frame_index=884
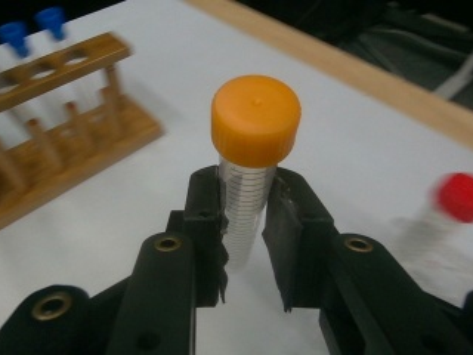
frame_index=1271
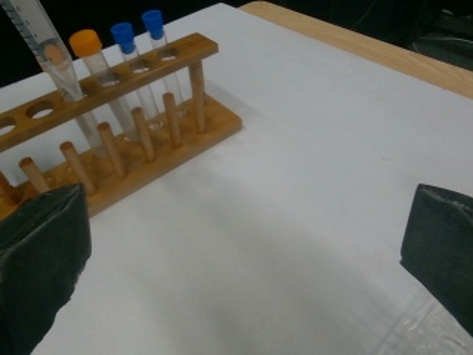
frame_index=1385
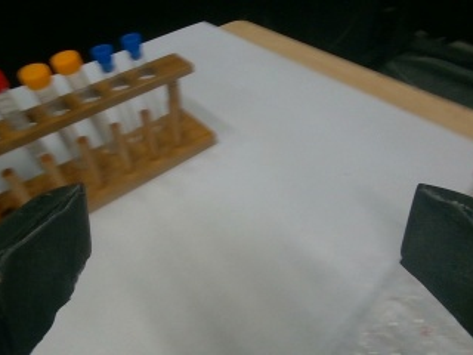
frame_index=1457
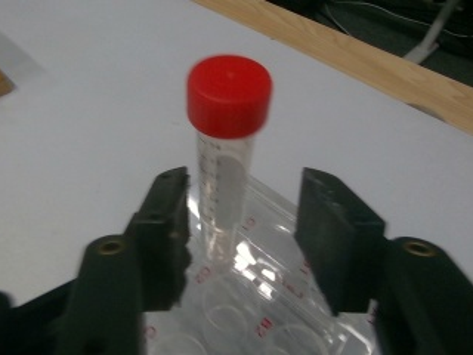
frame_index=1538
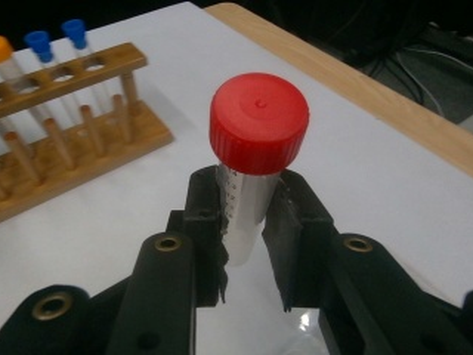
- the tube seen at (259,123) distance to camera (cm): 5.2
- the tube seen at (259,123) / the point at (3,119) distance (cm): 28.5
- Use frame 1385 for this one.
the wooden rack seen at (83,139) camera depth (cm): 25.7
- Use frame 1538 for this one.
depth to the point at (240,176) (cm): 7.1
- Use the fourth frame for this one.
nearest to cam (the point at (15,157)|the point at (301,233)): point at (301,233)
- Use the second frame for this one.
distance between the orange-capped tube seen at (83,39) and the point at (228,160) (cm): 16.1
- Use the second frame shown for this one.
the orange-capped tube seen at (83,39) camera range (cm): 22.7
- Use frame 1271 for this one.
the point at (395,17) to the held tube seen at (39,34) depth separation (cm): 124.4
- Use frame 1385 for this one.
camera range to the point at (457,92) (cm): 158.6
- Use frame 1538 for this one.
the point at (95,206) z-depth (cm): 28.3
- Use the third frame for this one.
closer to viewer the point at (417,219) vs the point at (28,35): point at (417,219)
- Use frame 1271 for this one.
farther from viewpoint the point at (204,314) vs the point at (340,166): point at (340,166)
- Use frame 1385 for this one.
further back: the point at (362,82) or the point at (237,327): point at (362,82)
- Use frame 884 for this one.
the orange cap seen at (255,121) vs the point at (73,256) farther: point at (73,256)
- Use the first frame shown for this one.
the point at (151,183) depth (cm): 28.7
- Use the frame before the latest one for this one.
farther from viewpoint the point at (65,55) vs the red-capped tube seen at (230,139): point at (65,55)
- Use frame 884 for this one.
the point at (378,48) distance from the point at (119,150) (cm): 172.2
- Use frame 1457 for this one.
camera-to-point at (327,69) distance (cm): 29.7
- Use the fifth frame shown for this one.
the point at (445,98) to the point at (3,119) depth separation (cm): 123.7
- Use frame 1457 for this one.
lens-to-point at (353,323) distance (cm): 16.1
